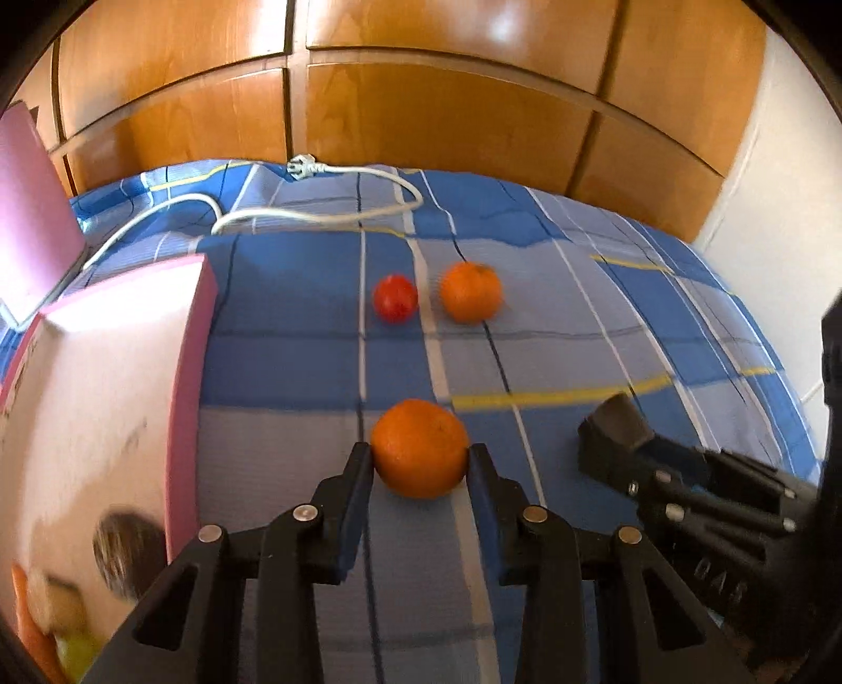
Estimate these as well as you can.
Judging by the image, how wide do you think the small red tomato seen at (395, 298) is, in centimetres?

Best guess: 2.5 centimetres.

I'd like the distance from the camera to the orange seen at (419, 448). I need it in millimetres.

The depth is 104 millimetres.

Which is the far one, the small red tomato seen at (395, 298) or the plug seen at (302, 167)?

That would be the plug.

